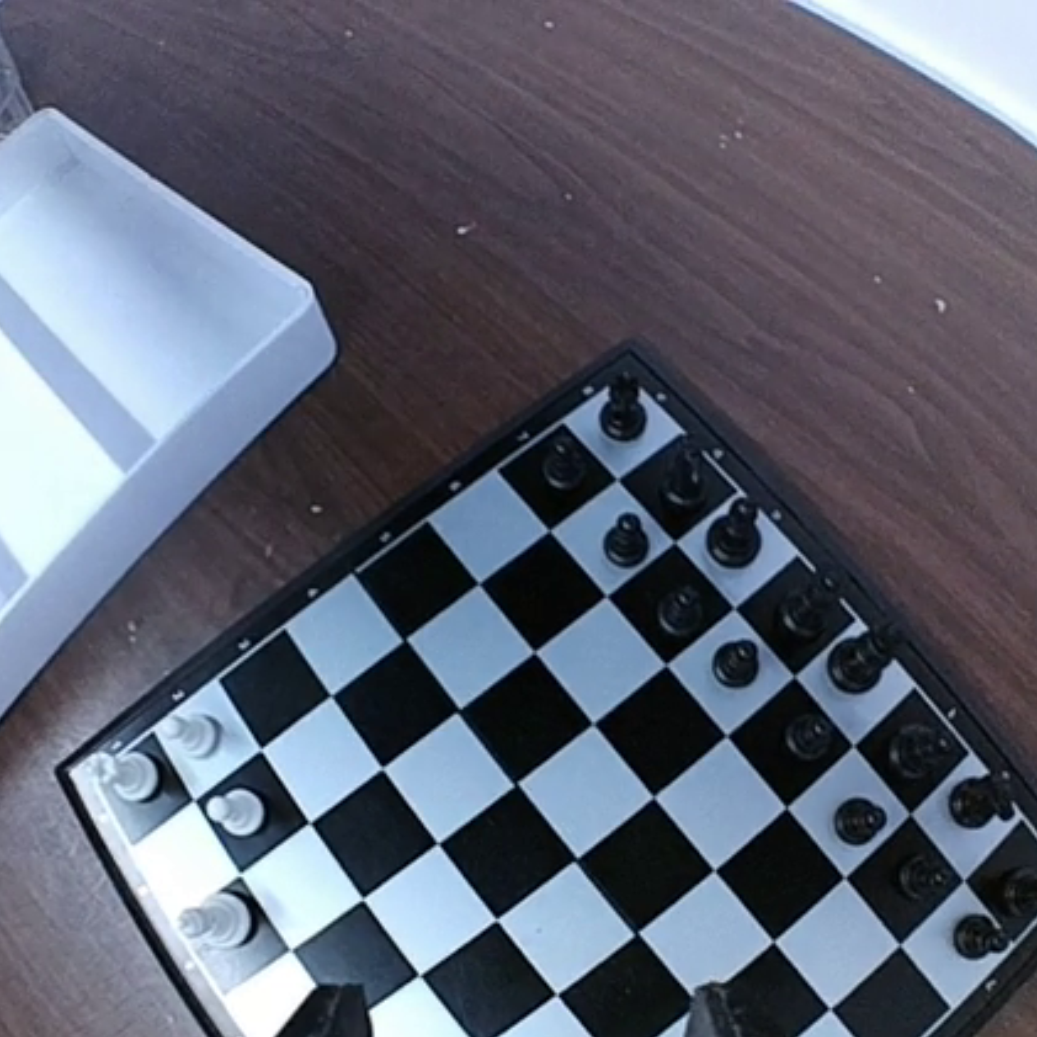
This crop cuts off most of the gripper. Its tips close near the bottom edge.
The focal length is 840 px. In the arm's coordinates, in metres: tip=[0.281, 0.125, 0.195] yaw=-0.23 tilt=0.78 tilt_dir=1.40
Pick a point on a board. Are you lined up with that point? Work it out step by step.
Board: at (533, 833)
Where the gripper would land if lowered vertically: (559, 943)
Error right in the picture ≈ -0.007 m
Error up in the picture ≈ 0.036 m
Picture right, in the arm's axes = (cos(yaw), sin(yaw)) = (cos(-0.23), sin(-0.23)) = (0.974, -0.228)
Picture up, in the arm's axes = (-sin(yaw), cos(yaw)) = (0.228, 0.974)
Move = error right × picture right + error up × picture up = -0.007 × (0.974, -0.228) + 0.036 × (0.228, 0.974) = (0.001, 0.037) m
Target = tip + move = (0.281, 0.125) + (0.001, 0.037) = (0.282, 0.162) m
Length of the move = √(0.001² + 0.037²) = 0.037 m
Lined up (within 0.02 m)? 0.037 ≥ 0.02, so no
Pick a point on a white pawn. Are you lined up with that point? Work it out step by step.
White pawn: at (193, 735)
Where the gripper would land if lowered vertically: (559, 943)
Error right in the picture ≈ -0.122 m
Error up in the picture ≈ 0.067 m
Picture right, in the arm's axes = (cos(yaw), sin(yaw)) = (cos(-0.23), sin(-0.23)) = (0.974, -0.228)
Picture up, in the arm's axes = (-sin(yaw), cos(yaw)) = (0.228, 0.974)
Move = error right × picture right + error up × picture up = -0.122 × (0.974, -0.228) + 0.067 × (0.228, 0.974) = (-0.104, 0.093) m
Target = tip + move = (0.281, 0.125) + (-0.104, 0.093) = (0.177, 0.218) m
Length of the move = √((-0.104)² + 0.093²) = 0.140 m
Lined up (within 0.02 m)? 0.140 ≥ 0.02, so no
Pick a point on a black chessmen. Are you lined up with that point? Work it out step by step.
Black chessmen: at (735, 533)
Where the gripper would land if lowered vertically: (559, 943)
Error right in the picture ≈ 0.063 m
Error up in the picture ≈ 0.130 m
Picture right, in the arm's axes = (cos(yaw), sin(yaw)) = (cos(-0.23), sin(-0.23)) = (0.974, -0.228)
Picture up, in the arm's axes = (-sin(yaw), cos(yaw)) = (0.228, 0.974)
Move = error right × picture right + error up × picture up = 0.063 × (0.974, -0.228) + 0.130 × (0.228, 0.974) = (0.091, 0.112) m
Target = tip + move = (0.281, 0.125) + (0.091, 0.112) = (0.372, 0.237) m
Length of the move = √(0.091² + 0.112²) = 0.144 m
Lined up (within 0.02 m)? 0.144 ≥ 0.02, so no
